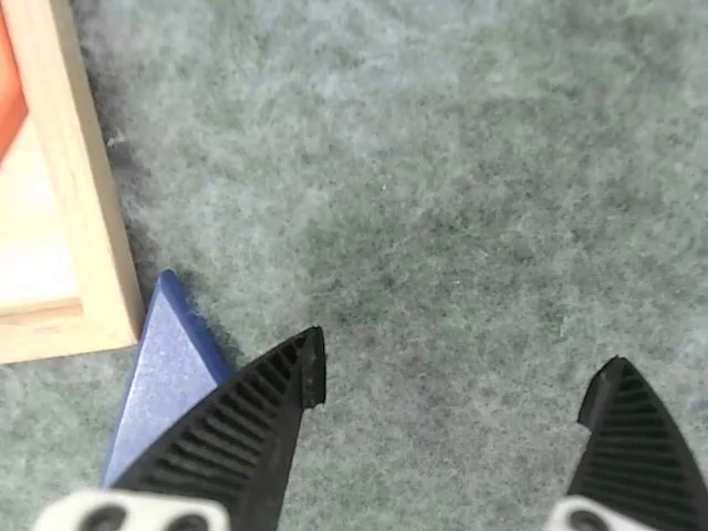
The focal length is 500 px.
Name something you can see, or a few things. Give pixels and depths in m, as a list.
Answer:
- tray (77, 211): 0.117 m
- dark blue triangle (167, 371): 0.127 m

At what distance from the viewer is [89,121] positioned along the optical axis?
115 mm

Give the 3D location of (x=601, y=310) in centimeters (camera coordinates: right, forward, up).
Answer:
(6.5, 13.0, -1.3)

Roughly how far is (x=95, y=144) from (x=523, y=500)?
0.146m

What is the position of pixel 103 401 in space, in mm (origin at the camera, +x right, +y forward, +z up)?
(-67, 138, -38)

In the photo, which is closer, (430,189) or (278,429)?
(278,429)

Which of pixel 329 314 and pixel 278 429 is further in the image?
pixel 329 314

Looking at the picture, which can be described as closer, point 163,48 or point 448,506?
point 163,48

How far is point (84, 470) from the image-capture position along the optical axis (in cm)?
14.2

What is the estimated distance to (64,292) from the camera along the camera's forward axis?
0.128 m

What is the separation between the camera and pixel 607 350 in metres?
0.132

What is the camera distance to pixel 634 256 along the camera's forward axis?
126mm

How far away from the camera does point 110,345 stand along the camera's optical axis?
0.125 meters

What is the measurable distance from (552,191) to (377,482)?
3.62 inches

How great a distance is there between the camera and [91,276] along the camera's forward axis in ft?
0.394

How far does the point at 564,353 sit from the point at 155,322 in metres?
0.105

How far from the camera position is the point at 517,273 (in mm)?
128
